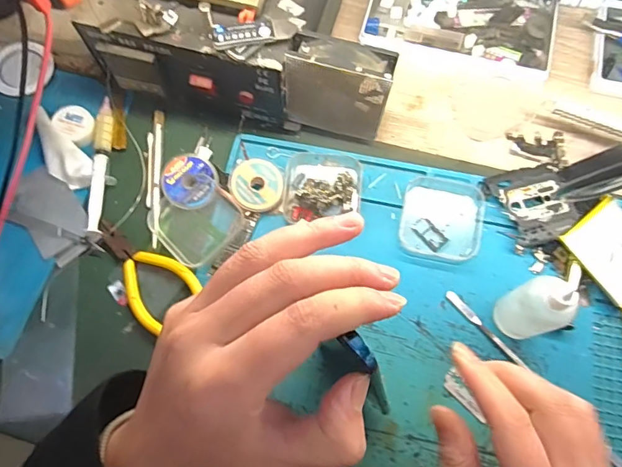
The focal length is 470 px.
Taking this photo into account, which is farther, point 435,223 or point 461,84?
point 461,84

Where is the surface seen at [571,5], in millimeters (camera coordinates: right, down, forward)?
(255, -223, 456)

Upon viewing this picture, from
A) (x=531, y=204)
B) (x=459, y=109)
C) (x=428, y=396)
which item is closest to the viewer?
(x=428, y=396)

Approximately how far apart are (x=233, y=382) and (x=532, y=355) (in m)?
0.269

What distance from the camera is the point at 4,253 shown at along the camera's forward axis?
0.381m

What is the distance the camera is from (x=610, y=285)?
14.04 inches

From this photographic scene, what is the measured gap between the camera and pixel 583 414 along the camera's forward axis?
0.772 ft

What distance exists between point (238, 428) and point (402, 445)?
19.8 cm

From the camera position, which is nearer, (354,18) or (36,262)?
(36,262)

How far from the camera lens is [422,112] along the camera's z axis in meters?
0.429

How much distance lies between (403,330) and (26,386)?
0.936 feet

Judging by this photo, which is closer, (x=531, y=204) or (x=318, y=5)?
(x=531, y=204)

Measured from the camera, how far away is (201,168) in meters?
0.390

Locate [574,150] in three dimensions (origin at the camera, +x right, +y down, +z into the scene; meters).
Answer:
(0.232, -0.073, 0.410)

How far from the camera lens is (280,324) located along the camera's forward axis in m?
0.178

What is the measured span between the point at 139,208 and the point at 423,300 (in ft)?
0.807

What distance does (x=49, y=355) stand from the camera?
1.161ft

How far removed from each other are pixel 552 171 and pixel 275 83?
9.48 inches

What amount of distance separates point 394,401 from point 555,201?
8.11 inches

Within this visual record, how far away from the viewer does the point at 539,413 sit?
0.234 metres

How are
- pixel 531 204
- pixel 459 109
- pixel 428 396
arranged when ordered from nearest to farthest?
pixel 428 396 → pixel 531 204 → pixel 459 109

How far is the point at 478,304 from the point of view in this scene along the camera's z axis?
362 millimetres

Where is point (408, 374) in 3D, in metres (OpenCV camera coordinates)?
(0.072, 0.105, 0.347)
